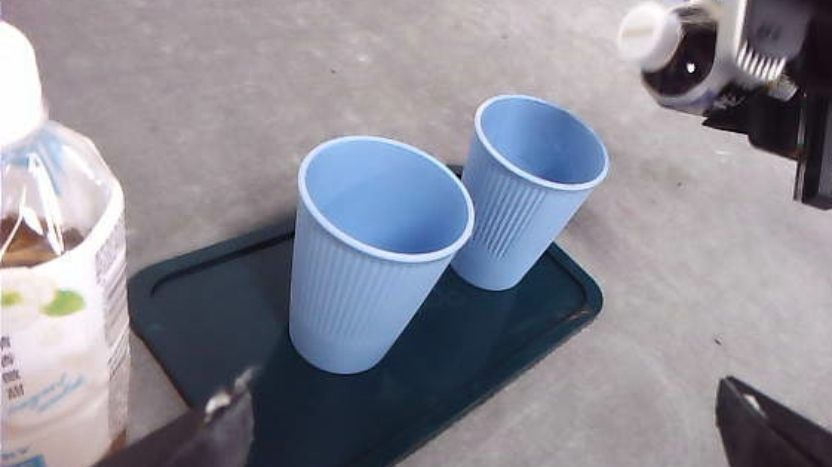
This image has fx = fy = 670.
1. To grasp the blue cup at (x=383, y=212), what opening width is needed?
7.5 centimetres
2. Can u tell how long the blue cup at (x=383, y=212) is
12.2 centimetres
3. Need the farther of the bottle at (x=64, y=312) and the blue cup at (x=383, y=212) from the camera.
The blue cup
